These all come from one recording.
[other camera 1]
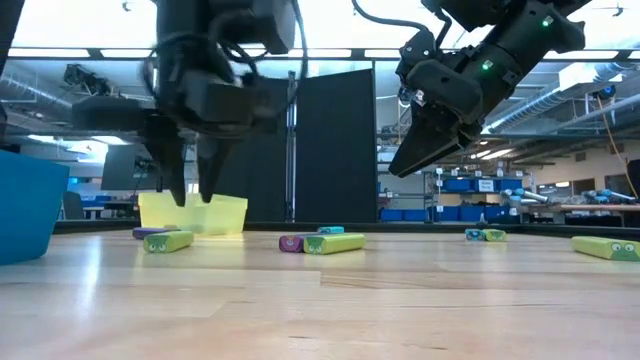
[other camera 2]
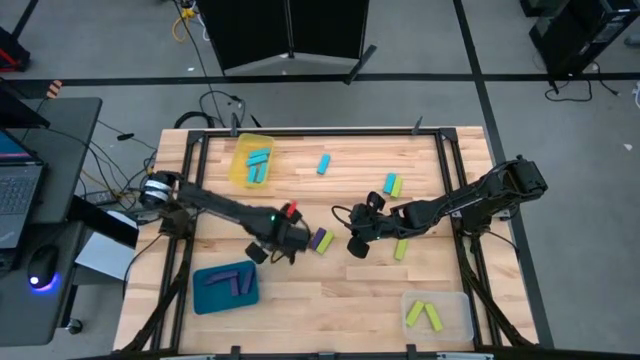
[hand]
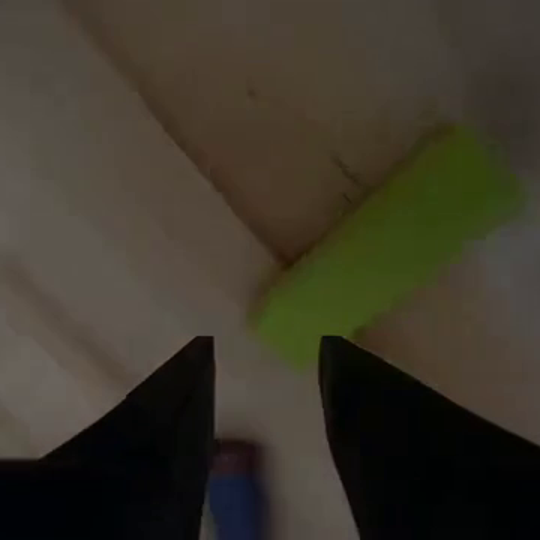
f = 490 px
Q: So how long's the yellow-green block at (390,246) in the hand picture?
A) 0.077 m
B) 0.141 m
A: A
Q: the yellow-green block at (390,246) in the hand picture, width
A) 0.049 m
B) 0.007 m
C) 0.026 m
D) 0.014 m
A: C
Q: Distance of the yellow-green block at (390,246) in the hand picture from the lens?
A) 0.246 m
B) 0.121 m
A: B
